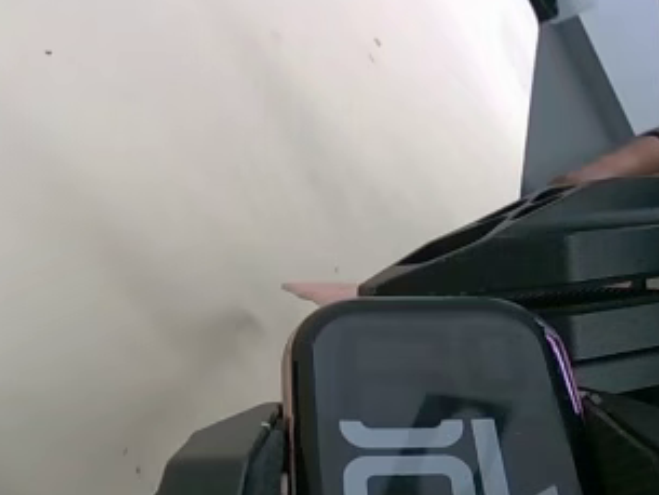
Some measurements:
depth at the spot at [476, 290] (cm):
11.9
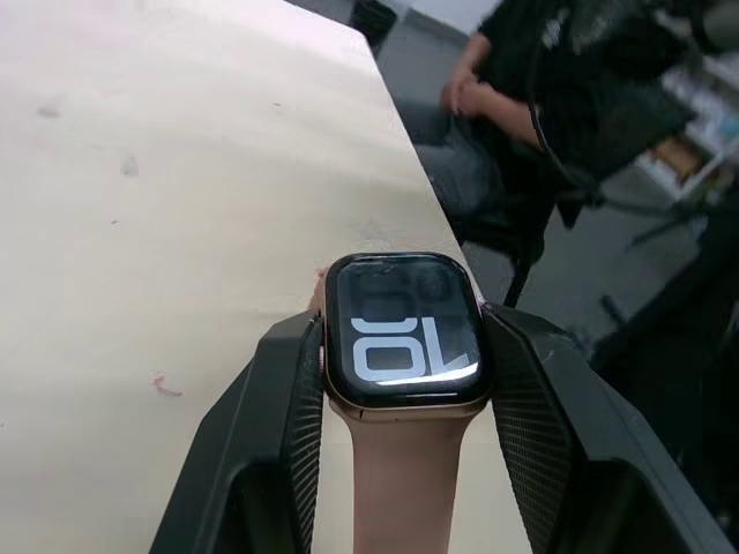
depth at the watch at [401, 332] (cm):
9.3
